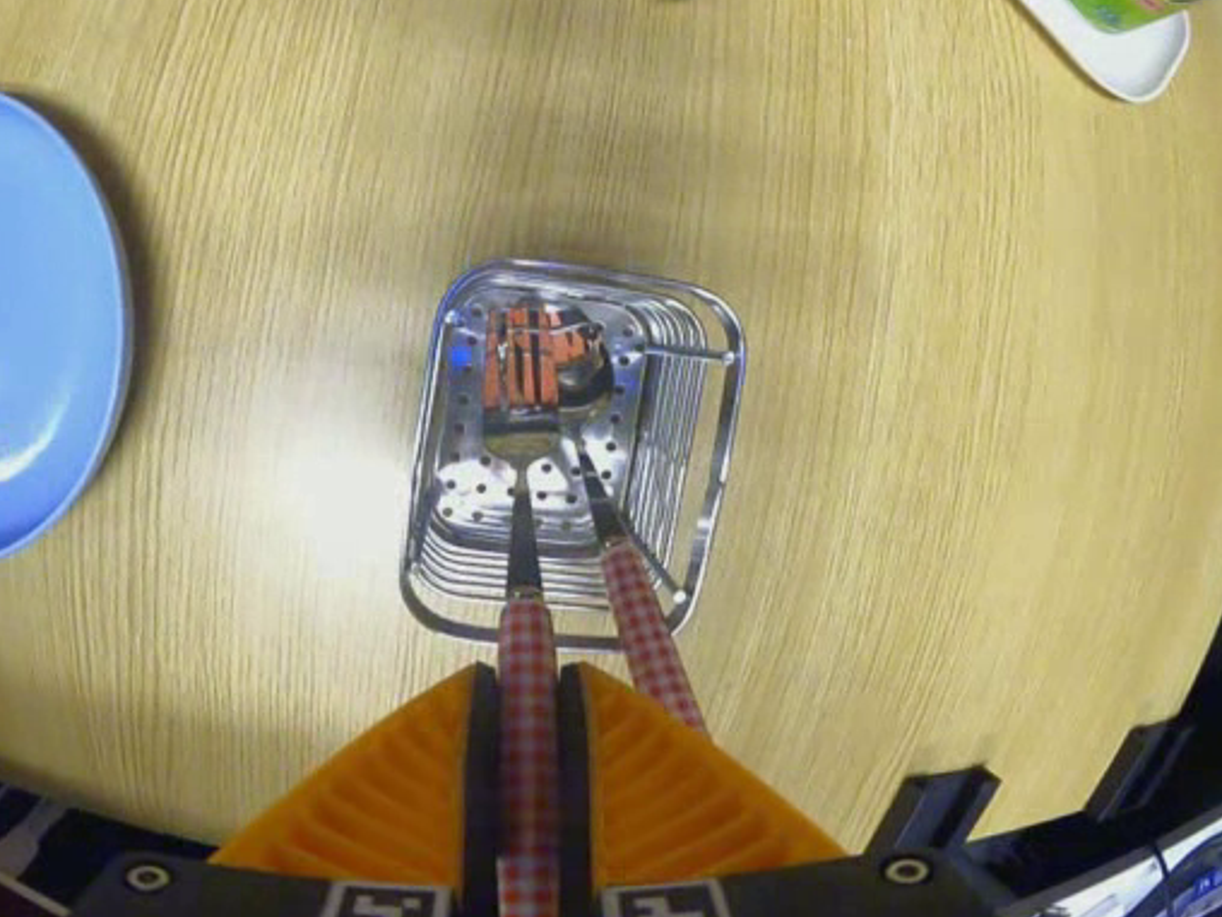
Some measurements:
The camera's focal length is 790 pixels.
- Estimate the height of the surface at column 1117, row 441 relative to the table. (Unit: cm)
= 0.0
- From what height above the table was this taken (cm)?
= 27.4
